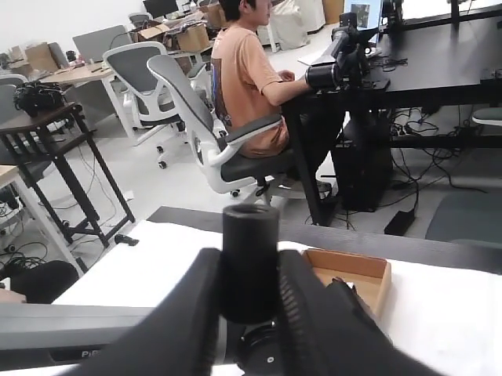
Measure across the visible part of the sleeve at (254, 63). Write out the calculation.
Actual size ≈ 11.2 cm
Opposite edges: (243, 70), (266, 56)
Apparent size = √((266 − 243)² + (70 − 56)²) = 27 px
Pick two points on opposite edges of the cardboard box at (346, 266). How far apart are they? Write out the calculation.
Actual size ≈ 13.9 cm
Opposite edges: (319, 250), (387, 292)
Apparent size = √((387 − 319)² + (292 − 250)²) = 80 px
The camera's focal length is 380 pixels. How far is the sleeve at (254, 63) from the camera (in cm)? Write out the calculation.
Distance from the camera = focal length × actual size ÷ apparent size = 380 × 11.2 ÷ 27 = 157.6 cm
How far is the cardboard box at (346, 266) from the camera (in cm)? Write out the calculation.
Distance from the camera = focal length × actual size ÷ apparent size = 380 × 13.9 ÷ 80 = 66.0 cm
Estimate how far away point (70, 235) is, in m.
2.53
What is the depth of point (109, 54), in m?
2.68
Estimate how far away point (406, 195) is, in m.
1.94
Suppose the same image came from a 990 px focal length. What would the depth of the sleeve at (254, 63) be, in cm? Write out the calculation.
Distance from the camera = focal length × actual size ÷ apparent size = 990 × 11.2 ÷ 27 = 410.7 cm
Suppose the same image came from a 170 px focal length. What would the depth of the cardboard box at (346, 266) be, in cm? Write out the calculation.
Distance from the camera = focal length × actual size ÷ apparent size = 170 × 13.9 ÷ 80 = 29.5 cm
